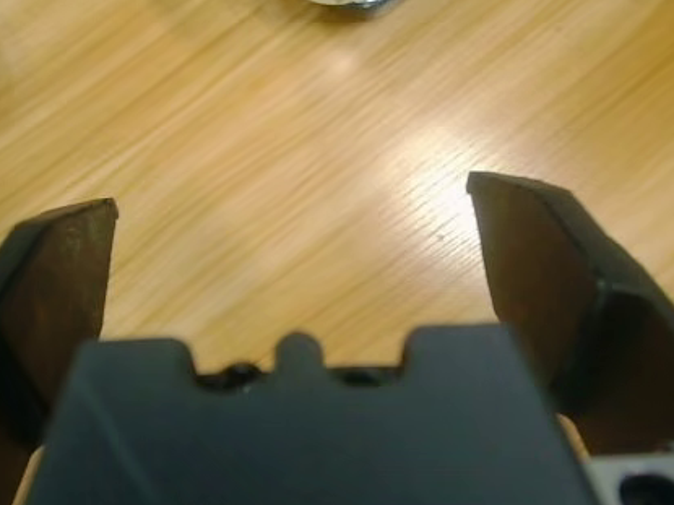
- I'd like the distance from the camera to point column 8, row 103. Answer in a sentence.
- The z-distance from the camera to point column 8, row 103 is 21.3 centimetres.
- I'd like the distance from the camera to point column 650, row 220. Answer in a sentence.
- The z-distance from the camera to point column 650, row 220 is 26.6 centimetres.
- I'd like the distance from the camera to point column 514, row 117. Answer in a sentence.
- The z-distance from the camera to point column 514, row 117 is 25.3 centimetres.
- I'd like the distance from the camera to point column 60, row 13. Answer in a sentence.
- The z-distance from the camera to point column 60, row 13 is 21.6 centimetres.
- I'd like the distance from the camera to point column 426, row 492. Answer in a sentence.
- The z-distance from the camera to point column 426, row 492 is 4.5 centimetres.
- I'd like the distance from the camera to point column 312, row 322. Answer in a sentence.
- The z-distance from the camera to point column 312, row 322 is 23.9 centimetres.
